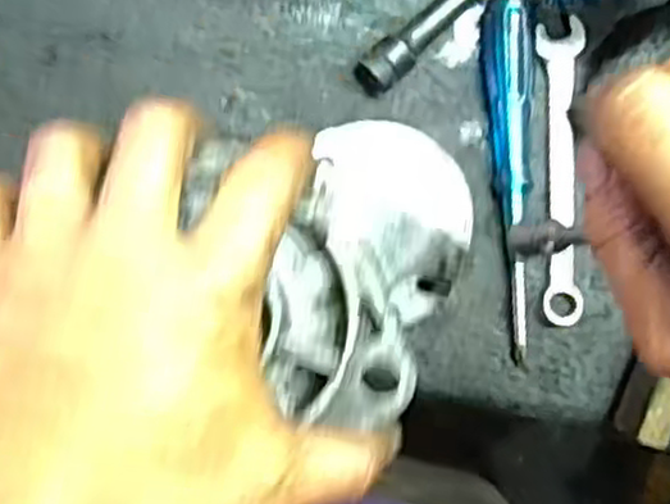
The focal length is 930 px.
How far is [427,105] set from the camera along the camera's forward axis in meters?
0.510

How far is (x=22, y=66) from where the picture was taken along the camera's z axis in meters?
0.503

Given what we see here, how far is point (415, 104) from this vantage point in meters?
0.510

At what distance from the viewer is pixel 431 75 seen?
0.509 metres

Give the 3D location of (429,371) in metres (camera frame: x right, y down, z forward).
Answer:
(0.053, 0.065, 0.512)

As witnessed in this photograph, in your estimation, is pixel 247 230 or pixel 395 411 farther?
pixel 395 411

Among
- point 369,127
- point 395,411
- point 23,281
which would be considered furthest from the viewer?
point 369,127

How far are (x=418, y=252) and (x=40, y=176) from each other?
0.429ft

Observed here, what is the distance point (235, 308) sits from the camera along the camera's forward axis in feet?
0.850

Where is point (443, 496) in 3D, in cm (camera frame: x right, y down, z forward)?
(6.8, 15.1, 58.1)

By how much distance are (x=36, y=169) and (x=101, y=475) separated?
0.092 m

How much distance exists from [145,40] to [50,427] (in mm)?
300

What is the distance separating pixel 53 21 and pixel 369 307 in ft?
0.945

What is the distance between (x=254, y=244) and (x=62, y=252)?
5.3cm

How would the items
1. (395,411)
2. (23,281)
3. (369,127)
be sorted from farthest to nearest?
(369,127) → (395,411) → (23,281)

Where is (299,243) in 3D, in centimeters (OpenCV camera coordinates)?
(-1.2, -0.3, 31.9)

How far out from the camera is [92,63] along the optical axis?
503 mm

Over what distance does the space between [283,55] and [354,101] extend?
0.046 m

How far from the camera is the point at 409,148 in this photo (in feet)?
1.162

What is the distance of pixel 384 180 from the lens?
35.4 cm

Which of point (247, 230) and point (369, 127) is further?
point (369, 127)

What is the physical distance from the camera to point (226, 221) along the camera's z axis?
270 millimetres
